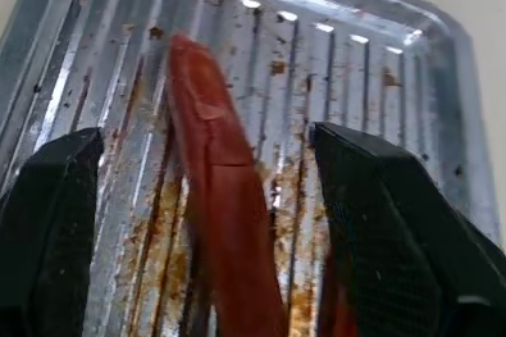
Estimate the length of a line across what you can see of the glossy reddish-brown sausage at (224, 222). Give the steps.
True size: about 1.9 cm
Endpoints: (193, 228), (268, 214)
Size in the image = sqrt((268 - 193)^2 + (228 - 214)^2) = 76 px
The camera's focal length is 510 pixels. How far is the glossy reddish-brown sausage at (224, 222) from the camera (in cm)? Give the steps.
Depth = focal length * true size / size in the image = 510 * 1.9 / 76 = 12.8 cm
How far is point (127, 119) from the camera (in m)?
0.134
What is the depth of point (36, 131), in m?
0.123
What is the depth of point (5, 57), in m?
0.121
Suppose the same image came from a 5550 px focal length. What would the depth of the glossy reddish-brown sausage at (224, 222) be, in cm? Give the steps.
Depth = focal length * true size / size in the image = 5550 * 1.9 / 76 = 138.8 cm
